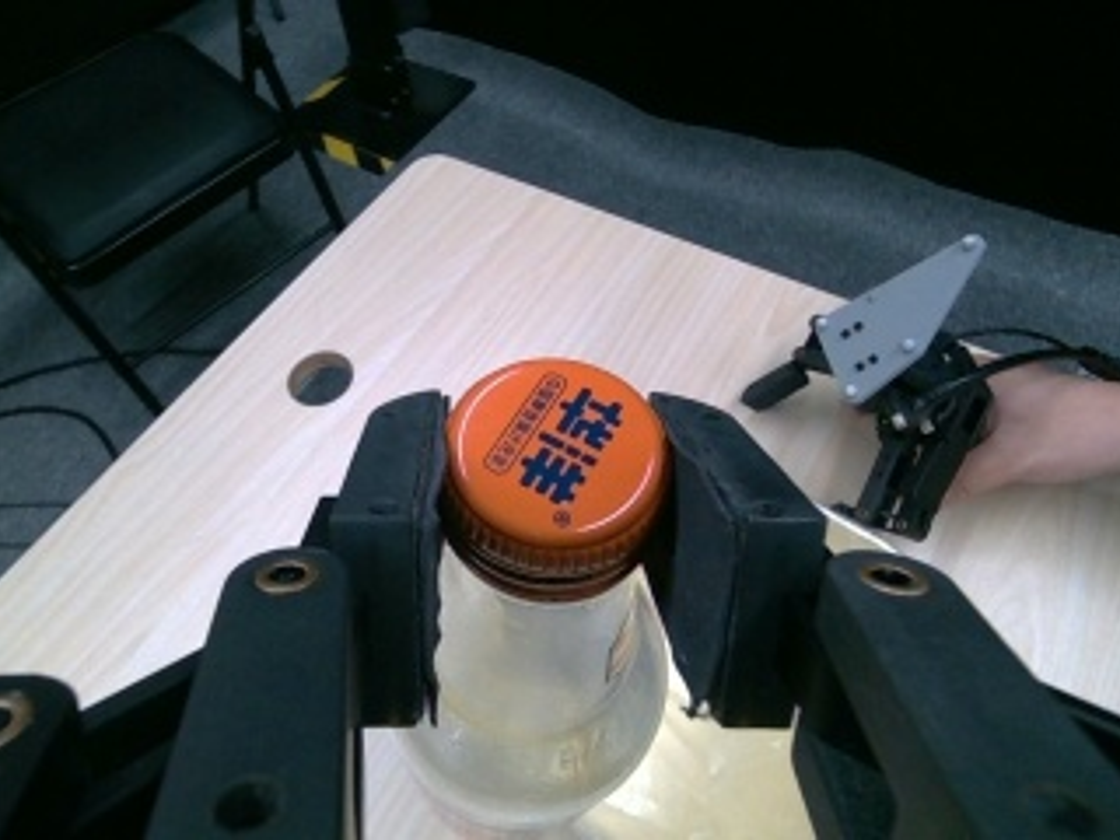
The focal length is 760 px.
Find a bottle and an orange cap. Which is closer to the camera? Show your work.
Bottle: pixel (551, 656), depth: about 11.3 cm
Orange cap: pixel (558, 449), depth: about 9.2 cm
Comparison: 9.2 < 11.3
Answer: orange cap
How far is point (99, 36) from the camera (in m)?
0.942
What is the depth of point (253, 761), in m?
0.050
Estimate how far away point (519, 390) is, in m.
0.097
